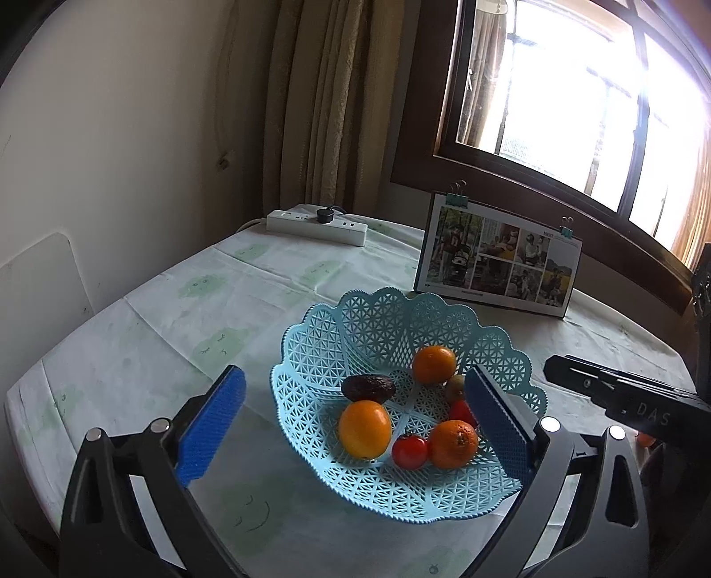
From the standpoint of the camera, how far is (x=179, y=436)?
6.0cm

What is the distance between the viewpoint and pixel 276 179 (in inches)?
30.06

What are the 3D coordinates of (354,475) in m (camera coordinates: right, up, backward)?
(0.001, -0.120, -0.150)

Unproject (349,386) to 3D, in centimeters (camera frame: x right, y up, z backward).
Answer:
(-0.2, -7.1, -19.6)

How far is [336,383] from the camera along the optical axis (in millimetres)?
224

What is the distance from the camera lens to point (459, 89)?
0.664m

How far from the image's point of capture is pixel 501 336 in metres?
0.235

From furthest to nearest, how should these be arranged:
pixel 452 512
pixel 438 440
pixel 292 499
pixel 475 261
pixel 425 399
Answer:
pixel 475 261
pixel 425 399
pixel 438 440
pixel 292 499
pixel 452 512

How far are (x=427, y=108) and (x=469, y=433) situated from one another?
2.676 feet

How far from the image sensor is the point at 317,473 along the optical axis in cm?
11.6

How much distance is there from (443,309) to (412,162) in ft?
2.116

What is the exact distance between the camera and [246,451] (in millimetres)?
167

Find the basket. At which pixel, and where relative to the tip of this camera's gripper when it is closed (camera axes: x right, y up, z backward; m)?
[378,320], offset (0.026, 0.006, -0.139)

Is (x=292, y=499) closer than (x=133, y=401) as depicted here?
Yes

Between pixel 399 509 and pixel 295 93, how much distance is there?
864 mm

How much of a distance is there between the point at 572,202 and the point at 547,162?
198 mm

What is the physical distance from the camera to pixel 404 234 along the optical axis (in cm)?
53.8

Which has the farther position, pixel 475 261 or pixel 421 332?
pixel 475 261
